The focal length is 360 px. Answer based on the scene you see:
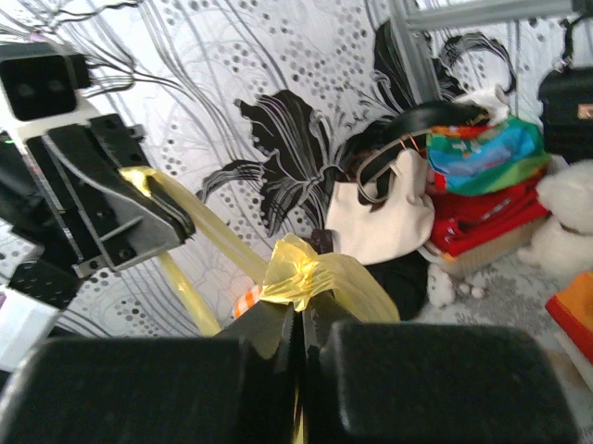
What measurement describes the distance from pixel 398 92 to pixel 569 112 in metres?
0.42

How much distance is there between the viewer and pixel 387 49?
2.668ft

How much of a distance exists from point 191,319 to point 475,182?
0.72m

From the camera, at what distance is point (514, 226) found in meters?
0.61

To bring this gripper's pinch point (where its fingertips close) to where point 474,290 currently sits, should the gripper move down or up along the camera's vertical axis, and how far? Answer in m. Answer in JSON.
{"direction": "down", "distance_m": 0.102}

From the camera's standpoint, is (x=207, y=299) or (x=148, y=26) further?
(x=207, y=299)

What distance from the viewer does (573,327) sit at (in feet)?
1.68

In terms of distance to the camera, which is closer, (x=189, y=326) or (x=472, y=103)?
(x=472, y=103)

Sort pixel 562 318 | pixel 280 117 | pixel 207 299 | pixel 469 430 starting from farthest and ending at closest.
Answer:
pixel 207 299 > pixel 280 117 > pixel 562 318 > pixel 469 430

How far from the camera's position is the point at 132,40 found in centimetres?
62.3

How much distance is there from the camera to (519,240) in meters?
0.65

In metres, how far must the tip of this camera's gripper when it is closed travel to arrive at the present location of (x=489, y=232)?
0.57

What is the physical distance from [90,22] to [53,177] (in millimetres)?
490

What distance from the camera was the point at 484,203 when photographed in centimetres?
66.1

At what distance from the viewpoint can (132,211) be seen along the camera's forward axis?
0.775 feet

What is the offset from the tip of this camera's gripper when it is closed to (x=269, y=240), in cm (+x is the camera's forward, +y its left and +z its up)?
(75.1, 7.1, -1.6)

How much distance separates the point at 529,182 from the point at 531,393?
74.3cm

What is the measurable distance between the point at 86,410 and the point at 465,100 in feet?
2.77

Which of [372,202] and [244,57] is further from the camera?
[372,202]

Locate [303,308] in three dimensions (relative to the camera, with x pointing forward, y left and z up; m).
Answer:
(0.097, -0.001, -0.022)

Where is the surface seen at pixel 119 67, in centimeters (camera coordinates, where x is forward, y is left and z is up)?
(63.1, 31.7, 28.4)

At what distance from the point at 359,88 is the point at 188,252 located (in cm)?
54.8

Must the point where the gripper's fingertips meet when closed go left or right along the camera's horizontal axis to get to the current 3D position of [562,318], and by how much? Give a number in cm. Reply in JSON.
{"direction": "right", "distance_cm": 39.8}

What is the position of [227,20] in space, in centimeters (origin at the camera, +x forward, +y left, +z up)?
(66.6, 13.1, 38.5)

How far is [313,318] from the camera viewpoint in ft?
0.29

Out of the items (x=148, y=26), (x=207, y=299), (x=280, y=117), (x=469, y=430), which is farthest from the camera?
(x=207, y=299)

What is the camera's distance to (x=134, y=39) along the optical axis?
62.3cm
